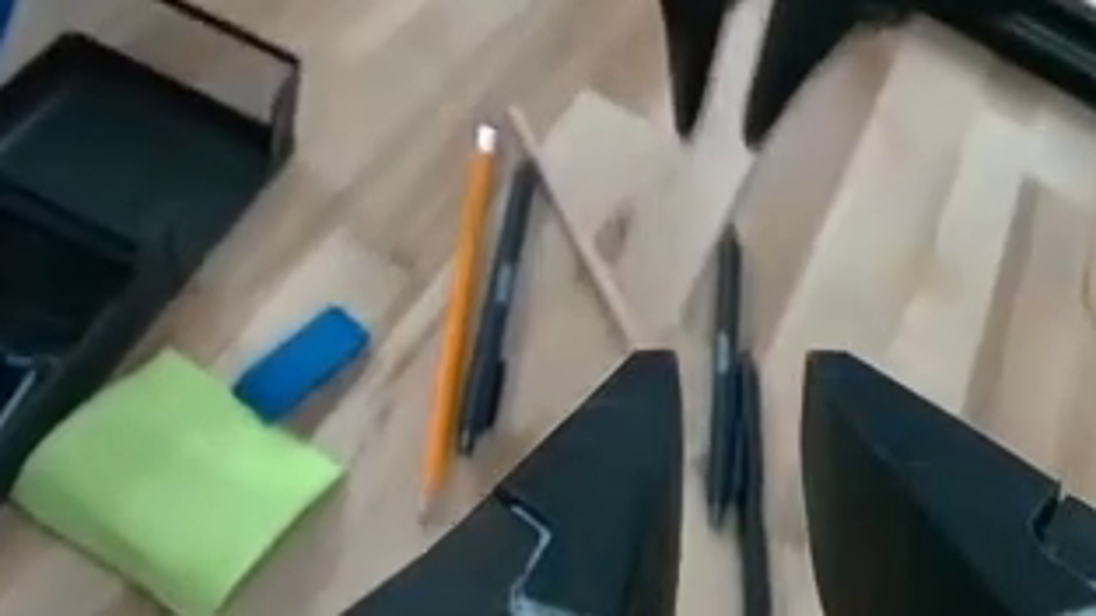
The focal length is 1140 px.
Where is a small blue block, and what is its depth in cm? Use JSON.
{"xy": [281, 379], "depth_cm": 39.7}
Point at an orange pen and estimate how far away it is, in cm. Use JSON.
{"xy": [484, 134], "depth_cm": 50.9}
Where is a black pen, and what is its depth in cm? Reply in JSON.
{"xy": [484, 365], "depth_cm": 42.8}
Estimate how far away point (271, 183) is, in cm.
45.5
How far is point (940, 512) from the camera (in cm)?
7.2
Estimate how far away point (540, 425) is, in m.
0.43
